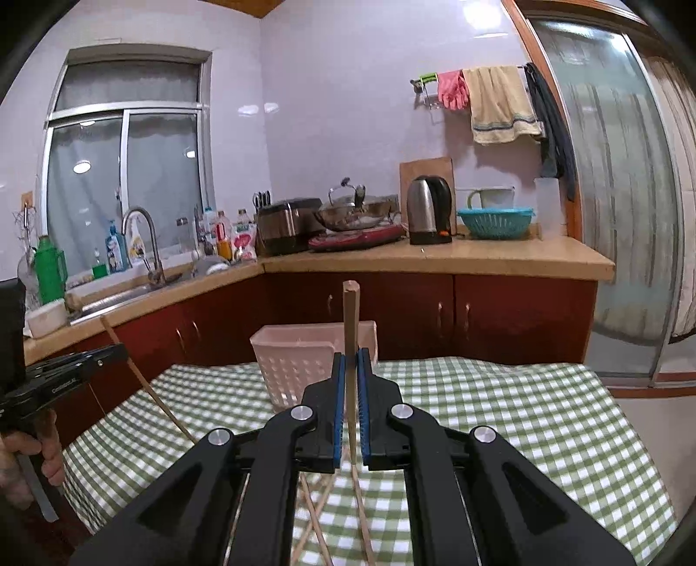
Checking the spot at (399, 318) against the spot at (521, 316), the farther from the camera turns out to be the spot at (399, 318).
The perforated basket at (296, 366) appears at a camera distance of 36.5 cm.
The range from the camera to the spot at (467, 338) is 63.3 cm.
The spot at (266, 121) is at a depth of 153.4 cm.
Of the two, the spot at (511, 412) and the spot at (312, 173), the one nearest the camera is the spot at (511, 412).
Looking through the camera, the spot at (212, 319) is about 83.7 cm away.
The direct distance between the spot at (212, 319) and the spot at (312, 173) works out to 103.1 cm.
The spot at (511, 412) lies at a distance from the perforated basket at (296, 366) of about 33.5 cm.
